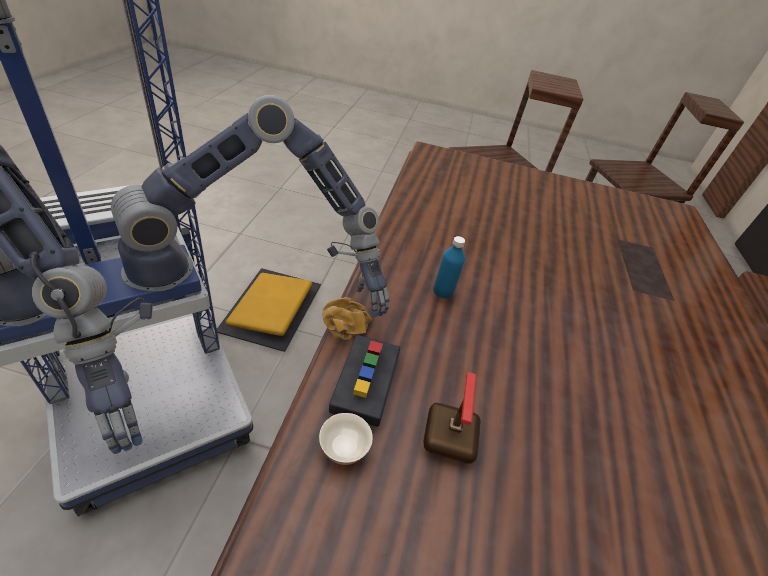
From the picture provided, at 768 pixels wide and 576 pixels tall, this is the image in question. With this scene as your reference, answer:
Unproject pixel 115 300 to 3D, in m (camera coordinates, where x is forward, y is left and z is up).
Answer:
(0.988, 0.611, -0.028)

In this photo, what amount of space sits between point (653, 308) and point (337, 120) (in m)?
3.387

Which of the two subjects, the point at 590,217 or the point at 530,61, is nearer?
the point at 590,217

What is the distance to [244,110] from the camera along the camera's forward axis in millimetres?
3954

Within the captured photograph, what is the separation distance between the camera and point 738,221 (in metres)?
3.487

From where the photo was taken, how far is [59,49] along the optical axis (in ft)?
13.006

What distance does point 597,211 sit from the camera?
1869 millimetres

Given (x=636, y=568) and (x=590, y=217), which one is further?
(x=590, y=217)

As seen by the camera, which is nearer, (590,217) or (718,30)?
(590,217)

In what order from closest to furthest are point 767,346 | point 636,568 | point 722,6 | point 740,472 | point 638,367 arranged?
point 636,568
point 740,472
point 638,367
point 767,346
point 722,6

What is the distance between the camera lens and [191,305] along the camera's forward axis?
1.083 meters

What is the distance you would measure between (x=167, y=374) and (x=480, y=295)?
3.921 ft

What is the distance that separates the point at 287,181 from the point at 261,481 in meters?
2.605

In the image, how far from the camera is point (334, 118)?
4104 millimetres

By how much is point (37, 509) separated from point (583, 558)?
1633 millimetres

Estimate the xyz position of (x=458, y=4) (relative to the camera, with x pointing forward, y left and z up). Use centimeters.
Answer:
(415.2, -71.2, 270.8)

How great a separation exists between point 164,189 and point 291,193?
216.4 cm

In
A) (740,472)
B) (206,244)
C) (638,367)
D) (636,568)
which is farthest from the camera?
(206,244)

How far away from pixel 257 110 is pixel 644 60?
4534 mm

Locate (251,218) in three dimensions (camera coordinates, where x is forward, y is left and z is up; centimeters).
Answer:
(275.2, 83.9, 44.0)

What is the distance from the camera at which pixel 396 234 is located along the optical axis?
1534 mm

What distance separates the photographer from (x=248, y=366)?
193.4 cm

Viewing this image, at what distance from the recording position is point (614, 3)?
12.726ft
